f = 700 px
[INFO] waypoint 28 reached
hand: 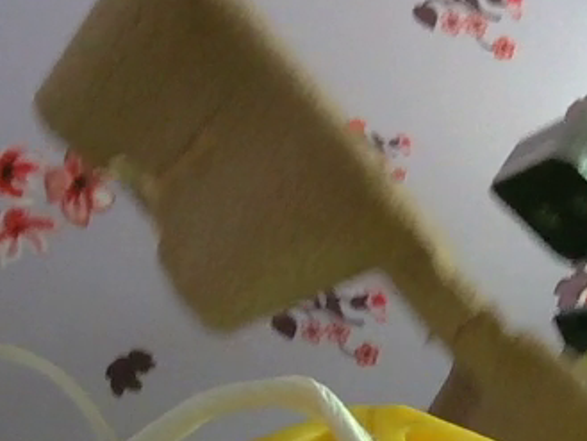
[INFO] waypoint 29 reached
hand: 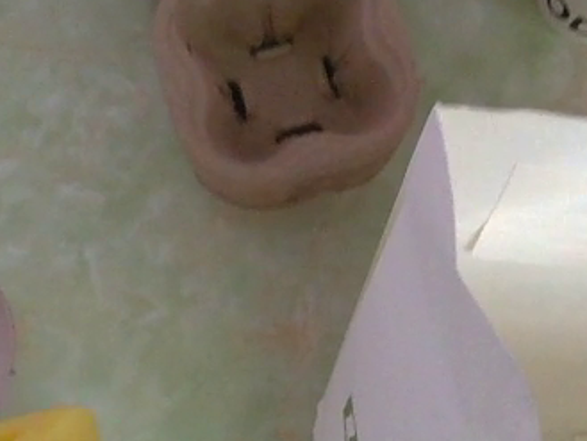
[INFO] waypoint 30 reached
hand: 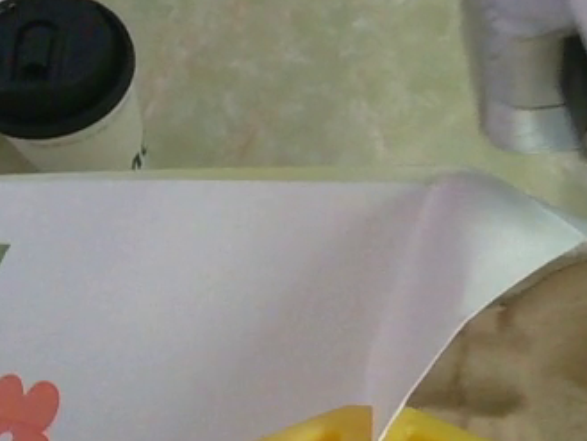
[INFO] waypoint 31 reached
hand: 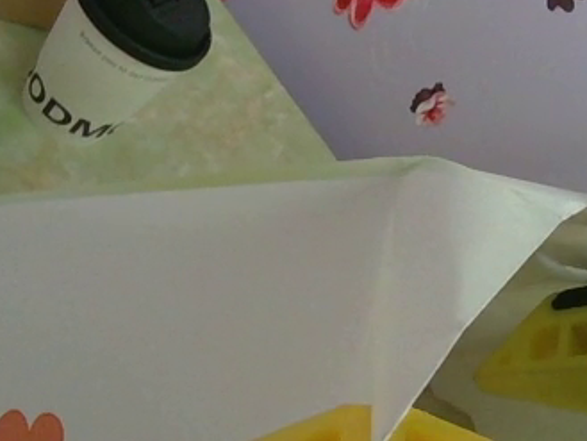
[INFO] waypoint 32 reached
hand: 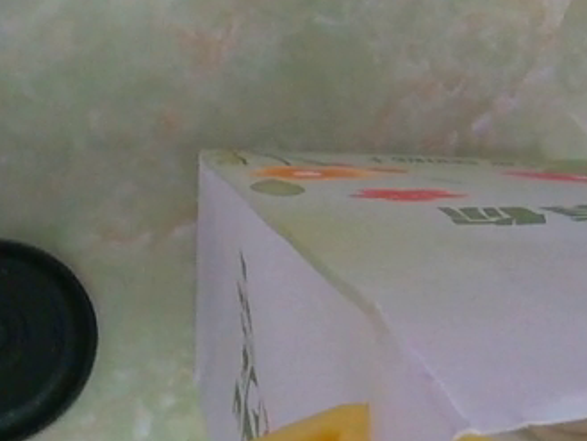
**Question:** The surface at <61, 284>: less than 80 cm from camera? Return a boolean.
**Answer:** True

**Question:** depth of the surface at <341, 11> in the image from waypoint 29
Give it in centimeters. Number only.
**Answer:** 31.7

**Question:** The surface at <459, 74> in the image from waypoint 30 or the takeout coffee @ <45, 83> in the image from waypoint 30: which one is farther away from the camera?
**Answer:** surface at <459, 74> in the image from waypoint 30

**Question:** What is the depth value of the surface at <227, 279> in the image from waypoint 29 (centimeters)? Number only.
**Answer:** 36.9

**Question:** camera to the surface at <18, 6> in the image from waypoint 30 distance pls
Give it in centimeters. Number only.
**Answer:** 37.4

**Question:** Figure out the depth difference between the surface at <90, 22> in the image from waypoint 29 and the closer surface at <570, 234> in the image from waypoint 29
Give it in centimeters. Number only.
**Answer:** 22.7

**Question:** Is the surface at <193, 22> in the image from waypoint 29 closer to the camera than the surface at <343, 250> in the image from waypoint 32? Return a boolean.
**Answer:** False

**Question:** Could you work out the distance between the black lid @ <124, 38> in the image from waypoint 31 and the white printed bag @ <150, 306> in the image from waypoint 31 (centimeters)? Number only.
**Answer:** 27.7

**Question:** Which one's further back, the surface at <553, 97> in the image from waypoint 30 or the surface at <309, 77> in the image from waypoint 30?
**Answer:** surface at <309, 77> in the image from waypoint 30

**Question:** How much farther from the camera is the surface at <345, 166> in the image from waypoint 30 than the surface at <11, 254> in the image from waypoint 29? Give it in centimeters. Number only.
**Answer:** 10.3

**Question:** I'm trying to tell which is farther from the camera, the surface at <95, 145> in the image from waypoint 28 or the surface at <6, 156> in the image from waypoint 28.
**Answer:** surface at <6, 156> in the image from waypoint 28

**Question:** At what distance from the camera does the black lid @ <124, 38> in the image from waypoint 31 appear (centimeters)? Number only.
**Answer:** 39.8

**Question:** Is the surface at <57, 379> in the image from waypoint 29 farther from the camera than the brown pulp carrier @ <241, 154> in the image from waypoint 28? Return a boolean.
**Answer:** True

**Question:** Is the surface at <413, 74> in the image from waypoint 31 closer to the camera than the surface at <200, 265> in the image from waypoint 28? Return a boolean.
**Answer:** False

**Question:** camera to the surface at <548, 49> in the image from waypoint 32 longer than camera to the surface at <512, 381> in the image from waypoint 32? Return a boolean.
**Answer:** True

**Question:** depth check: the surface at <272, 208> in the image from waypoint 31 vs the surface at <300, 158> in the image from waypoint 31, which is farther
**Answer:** surface at <300, 158> in the image from waypoint 31

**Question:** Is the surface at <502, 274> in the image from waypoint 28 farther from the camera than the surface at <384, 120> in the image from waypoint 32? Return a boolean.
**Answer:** True

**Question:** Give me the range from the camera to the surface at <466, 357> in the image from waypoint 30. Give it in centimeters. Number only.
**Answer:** 14.4

